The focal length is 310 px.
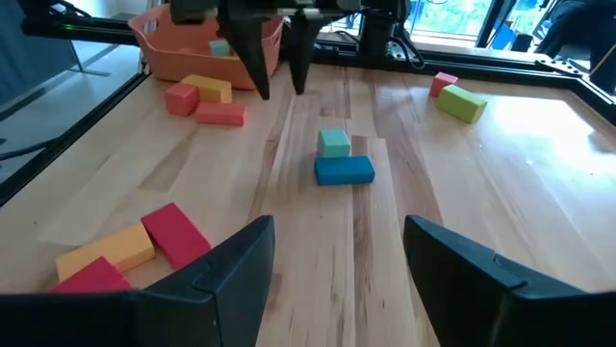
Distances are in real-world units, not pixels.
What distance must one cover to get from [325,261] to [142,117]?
0.994 ft

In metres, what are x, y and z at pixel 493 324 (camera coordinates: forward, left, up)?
(0.062, -0.035, -0.030)

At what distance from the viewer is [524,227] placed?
306mm

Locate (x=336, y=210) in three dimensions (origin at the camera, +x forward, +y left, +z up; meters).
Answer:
(0.304, -0.021, -0.035)

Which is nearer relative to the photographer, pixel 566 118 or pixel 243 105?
pixel 243 105

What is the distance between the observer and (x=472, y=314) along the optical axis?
0.07 meters

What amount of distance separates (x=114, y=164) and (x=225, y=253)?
0.32 meters

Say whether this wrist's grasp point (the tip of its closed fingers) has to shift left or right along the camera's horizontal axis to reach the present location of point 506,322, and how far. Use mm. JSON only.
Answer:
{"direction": "right", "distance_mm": 25}

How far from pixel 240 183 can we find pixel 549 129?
44.6 cm

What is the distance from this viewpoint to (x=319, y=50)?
1.834 feet

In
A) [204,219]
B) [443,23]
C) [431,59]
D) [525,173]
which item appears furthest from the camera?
[443,23]

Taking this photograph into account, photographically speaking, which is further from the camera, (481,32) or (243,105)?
(481,32)

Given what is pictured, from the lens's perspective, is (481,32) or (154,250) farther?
(481,32)

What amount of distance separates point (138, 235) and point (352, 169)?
0.20 m

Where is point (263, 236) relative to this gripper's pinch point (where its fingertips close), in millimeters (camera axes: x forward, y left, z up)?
(-21, 25, 1)

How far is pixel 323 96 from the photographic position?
0.48 meters

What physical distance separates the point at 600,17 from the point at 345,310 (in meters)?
2.85

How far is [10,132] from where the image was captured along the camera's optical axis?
65.08 inches

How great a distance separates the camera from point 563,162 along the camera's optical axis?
39.5cm

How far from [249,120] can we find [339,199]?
6.84 inches

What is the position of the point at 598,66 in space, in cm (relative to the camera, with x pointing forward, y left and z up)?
(219.4, -198.9, 75.4)

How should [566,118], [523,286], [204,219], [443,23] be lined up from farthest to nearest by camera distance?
[443,23], [566,118], [204,219], [523,286]

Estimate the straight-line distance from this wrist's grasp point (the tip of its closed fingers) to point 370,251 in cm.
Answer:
17.3

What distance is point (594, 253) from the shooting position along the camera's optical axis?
290mm

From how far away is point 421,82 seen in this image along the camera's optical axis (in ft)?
1.78

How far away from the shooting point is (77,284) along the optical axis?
199mm

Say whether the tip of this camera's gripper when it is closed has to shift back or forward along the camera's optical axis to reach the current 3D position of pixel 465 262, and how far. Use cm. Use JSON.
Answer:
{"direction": "back", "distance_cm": 3.9}
